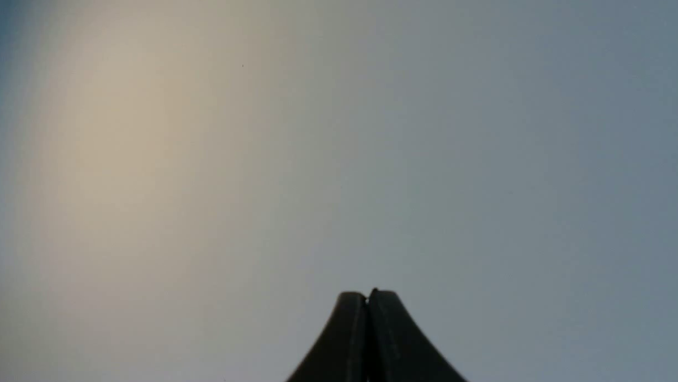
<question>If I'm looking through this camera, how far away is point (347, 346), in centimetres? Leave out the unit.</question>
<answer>8.8</answer>
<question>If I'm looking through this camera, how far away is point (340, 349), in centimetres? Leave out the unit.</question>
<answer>8.7</answer>
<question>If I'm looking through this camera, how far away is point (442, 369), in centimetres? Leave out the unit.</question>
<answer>8.0</answer>
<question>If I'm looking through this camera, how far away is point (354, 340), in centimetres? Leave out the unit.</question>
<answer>9.0</answer>
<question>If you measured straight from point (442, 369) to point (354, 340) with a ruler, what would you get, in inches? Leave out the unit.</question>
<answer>0.7</answer>
